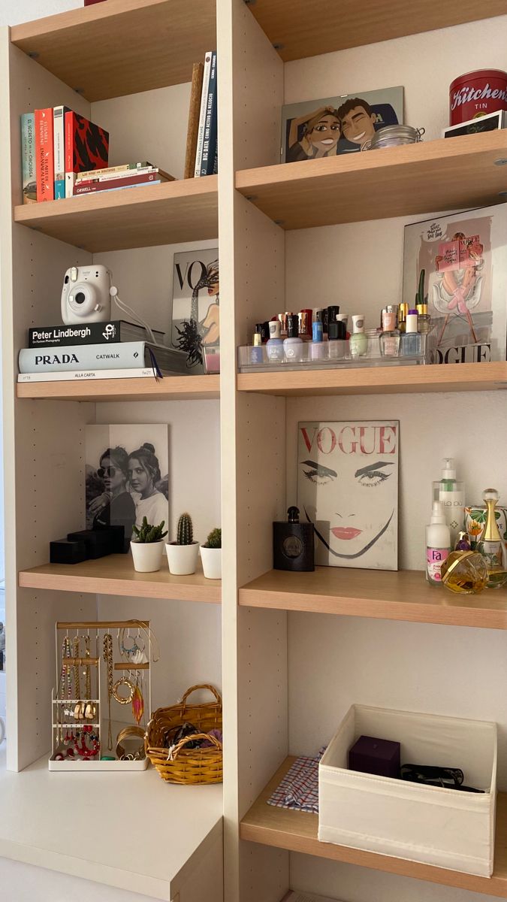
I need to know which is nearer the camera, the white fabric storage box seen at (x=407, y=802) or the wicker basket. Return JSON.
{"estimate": "white fabric storage box"}

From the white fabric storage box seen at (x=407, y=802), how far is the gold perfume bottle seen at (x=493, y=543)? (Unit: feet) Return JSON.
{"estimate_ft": 1.6}

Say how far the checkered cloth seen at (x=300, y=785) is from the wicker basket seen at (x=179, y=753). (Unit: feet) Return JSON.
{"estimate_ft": 0.8}

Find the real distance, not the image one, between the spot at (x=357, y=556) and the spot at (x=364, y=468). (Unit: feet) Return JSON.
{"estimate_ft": 0.6}

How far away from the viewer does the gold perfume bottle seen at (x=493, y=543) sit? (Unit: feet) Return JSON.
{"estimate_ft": 5.9}

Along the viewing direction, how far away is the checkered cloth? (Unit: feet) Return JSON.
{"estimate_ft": 6.2}

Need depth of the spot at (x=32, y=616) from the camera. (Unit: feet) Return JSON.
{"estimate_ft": 6.7}

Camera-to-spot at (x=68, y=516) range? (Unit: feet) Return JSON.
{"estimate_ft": 7.1}

